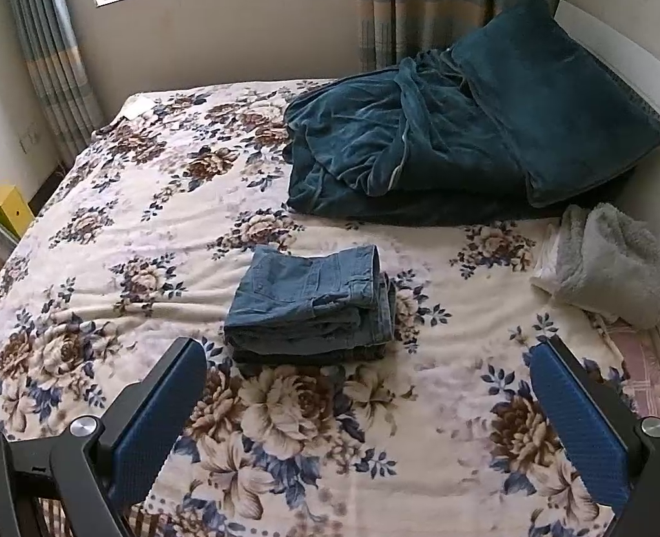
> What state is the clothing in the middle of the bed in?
It is neatly folded into a stack.
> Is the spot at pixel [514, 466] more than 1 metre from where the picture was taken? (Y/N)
N
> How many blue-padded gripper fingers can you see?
You can see two blue-padded gripper fingers.
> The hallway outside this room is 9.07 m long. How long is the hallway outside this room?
9.07 m
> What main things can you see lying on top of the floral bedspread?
Folded denim, teal bedding, teal pillow, grey fleecy cloth
